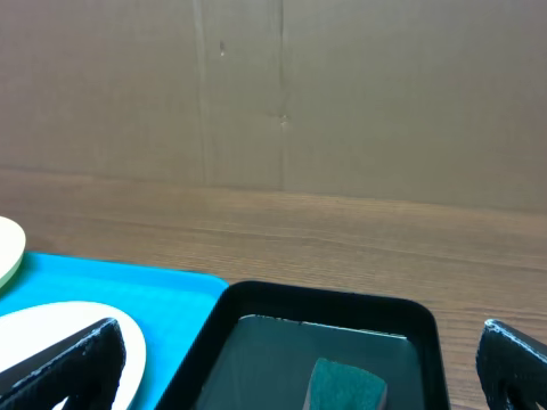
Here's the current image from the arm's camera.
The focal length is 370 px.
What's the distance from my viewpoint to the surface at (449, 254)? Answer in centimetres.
About 45.8 centimetres.
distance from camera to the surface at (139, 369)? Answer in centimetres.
29.5 centimetres from the camera.
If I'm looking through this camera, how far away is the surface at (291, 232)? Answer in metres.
Roughly 0.522 metres.
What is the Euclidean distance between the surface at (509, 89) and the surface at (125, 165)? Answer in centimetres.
Somewhere around 66.5 centimetres.
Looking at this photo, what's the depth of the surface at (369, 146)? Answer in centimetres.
Close to 58.4 centimetres.
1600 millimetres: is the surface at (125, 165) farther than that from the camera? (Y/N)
N
